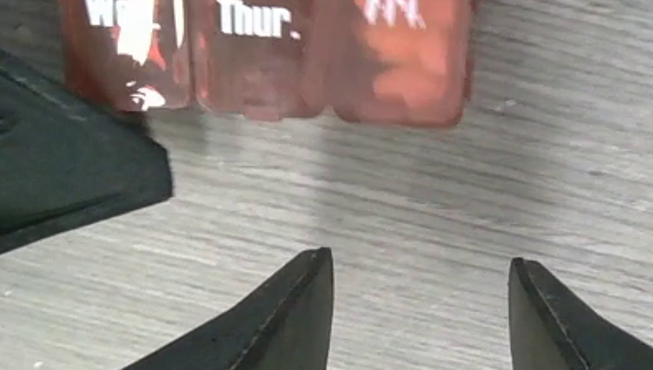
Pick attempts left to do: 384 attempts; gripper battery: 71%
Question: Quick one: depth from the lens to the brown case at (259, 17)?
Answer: 14.3 cm

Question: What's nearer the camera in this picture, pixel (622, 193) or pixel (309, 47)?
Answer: pixel (309, 47)

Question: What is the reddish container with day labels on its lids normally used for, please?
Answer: Sorting pills by day

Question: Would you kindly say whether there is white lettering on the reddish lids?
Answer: Yes, there is.

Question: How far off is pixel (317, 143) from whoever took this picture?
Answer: 17.9 cm

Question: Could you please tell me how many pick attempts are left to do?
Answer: There are 384 pick attempts left to do.

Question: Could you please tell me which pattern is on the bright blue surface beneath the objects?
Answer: The surface is actually greyish rather than bright blue, and it has a wood-grain pattern.

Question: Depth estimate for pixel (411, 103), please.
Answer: 14.0 cm

